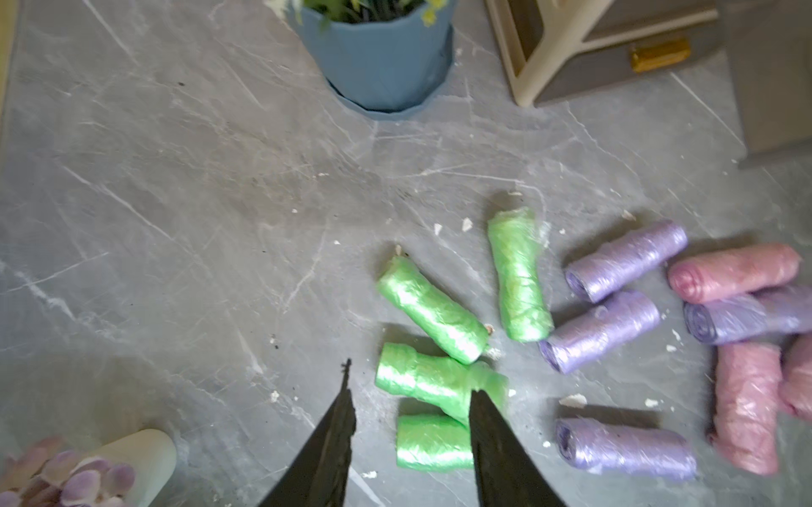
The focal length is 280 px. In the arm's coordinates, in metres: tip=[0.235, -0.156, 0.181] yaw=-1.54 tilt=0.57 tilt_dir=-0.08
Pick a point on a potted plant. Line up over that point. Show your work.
Potted plant: at (379, 44)
Going straight down, the gripper lands at: (396, 321)
Offset right in the image ≈ -0.014 m
Offset up in the image ≈ 0.173 m
Image right, in the arm's axes = (cos(yaw), sin(yaw)) = (cos(-1.54), sin(-1.54)) = (0.031, -1.000)
Image up, in the arm's axes = (-sin(yaw), cos(yaw)) = (1.000, 0.031)
Move = offset right * image right + offset up * image up = -0.014 * (0.031, -1.000) + 0.173 * (1.000, 0.031) = (0.173, 0.019) m
New position = tip + move = (0.235, -0.156) + (0.173, 0.019) = (0.408, -0.137) m
Length of the move = sqrt(0.173^2 + 0.019^2) = 0.174 m
Lined up already (within 0.02 m)? 0.174 >= 0.02, so no
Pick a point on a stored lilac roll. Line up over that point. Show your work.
Stored lilac roll: at (627, 257)
Going straight down, the gripper lands at: (396, 321)
Offset right in the image ≈ 0.203 m
Offset up in the image ≈ 0.055 m
Image right, in the arm's axes = (cos(yaw), sin(yaw)) = (cos(-1.54), sin(-1.54)) = (0.031, -1.000)
Image up, in the arm's axes = (-sin(yaw), cos(yaw)) = (1.000, 0.031)
Move = offset right * image right + offset up * image up = 0.203 * (0.031, -1.000) + 0.055 * (1.000, 0.031) = (0.061, -0.201) m
New position = tip + move = (0.235, -0.156) + (0.061, -0.201) = (0.296, -0.357) m
Length of the move = sqrt(0.061^2 + (-0.201)^2) = 0.210 m
Lined up already (within 0.02 m)? 0.210 >= 0.02, so no
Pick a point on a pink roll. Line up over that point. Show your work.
Pink roll: at (717, 275)
Going straight down, the gripper lands at: (396, 321)
Offset right in the image ≈ 0.284 m
Offset up in the image ≈ 0.039 m
Image right, in the arm's axes = (cos(yaw), sin(yaw)) = (cos(-1.54), sin(-1.54)) = (0.031, -1.000)
Image up, in the arm's axes = (-sin(yaw), cos(yaw)) = (1.000, 0.031)
Move = offset right * image right + offset up * image up = 0.284 * (0.031, -1.000) + 0.039 * (1.000, 0.031) = (0.048, -0.283) m
New position = tip + move = (0.235, -0.156) + (0.048, -0.283) = (0.283, -0.439) m
Length of the move = sqrt(0.048^2 + (-0.283)^2) = 0.287 m
Lined up already (within 0.02 m)? 0.287 >= 0.02, so no
